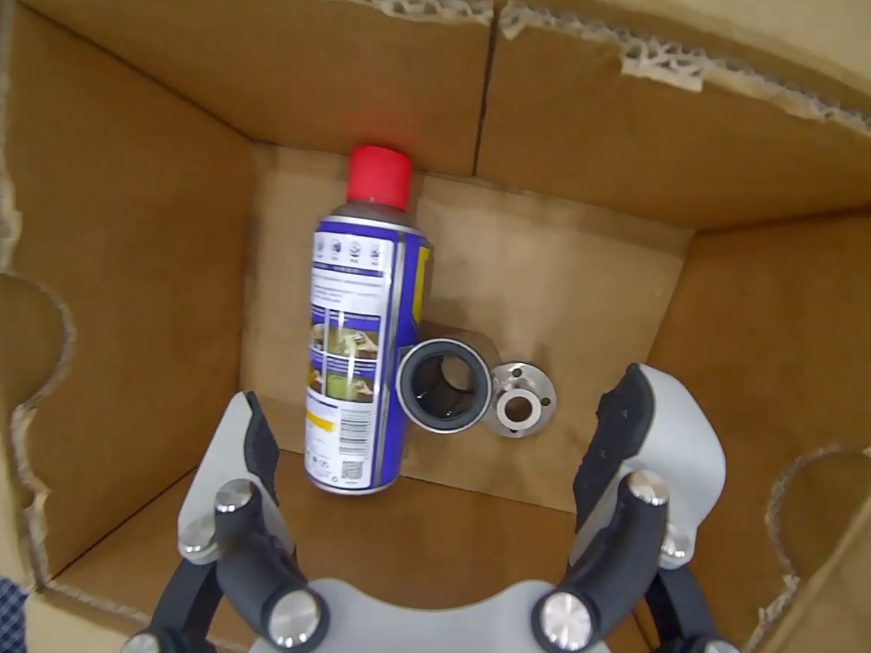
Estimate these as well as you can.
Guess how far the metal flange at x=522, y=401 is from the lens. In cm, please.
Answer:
24.3 cm
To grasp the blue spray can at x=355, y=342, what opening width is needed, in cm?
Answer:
5.7 cm
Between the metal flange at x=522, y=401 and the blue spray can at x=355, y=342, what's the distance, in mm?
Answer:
120 mm
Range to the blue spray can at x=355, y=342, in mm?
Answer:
182 mm
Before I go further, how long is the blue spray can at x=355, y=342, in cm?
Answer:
18.9 cm
